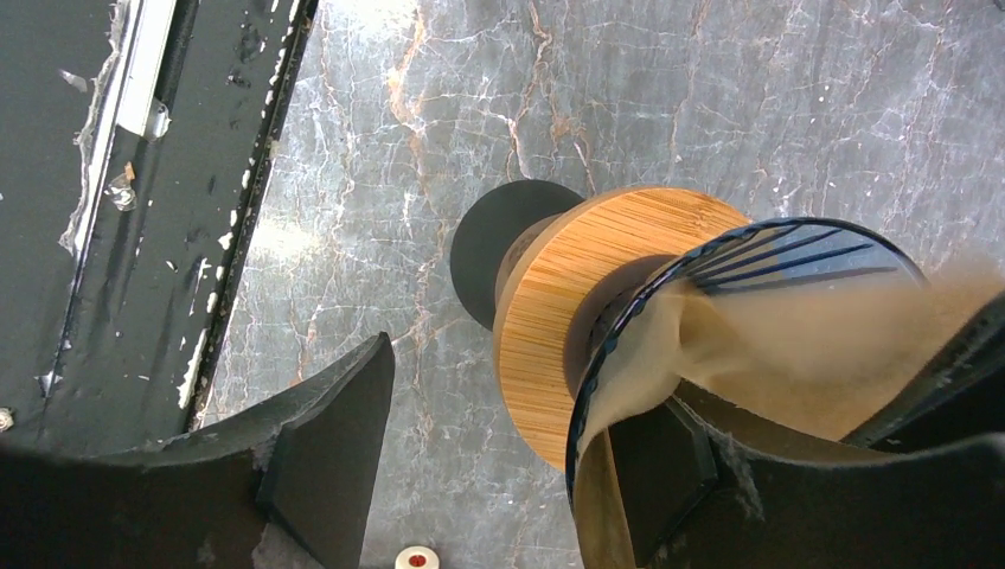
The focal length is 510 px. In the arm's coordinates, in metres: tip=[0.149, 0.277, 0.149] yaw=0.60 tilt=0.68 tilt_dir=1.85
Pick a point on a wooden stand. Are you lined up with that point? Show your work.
Wooden stand: at (556, 254)
Going straight down, the gripper lands at: (494, 343)
Error right in the picture ~ 0.018 m
Error up in the picture ~ 0.025 m
Picture right, in the arm's axes = (cos(yaw), sin(yaw)) = (cos(0.60), sin(0.60)) = (0.825, 0.565)
Picture up, in the arm's axes = (-sin(yaw), cos(yaw)) = (-0.565, 0.825)
Move = error right * picture right + error up * picture up = 0.018 * (0.825, 0.565) + 0.025 * (-0.565, 0.825) = (0.001, 0.031) m
Goal = tip + move = (0.149, 0.277) + (0.001, 0.031) = (0.150, 0.308) m
Length of the move = sqrt(0.001**2 + 0.031**2) = 0.031 m
Lined up (within 0.02 m)? 0.031 >= 0.02, so no
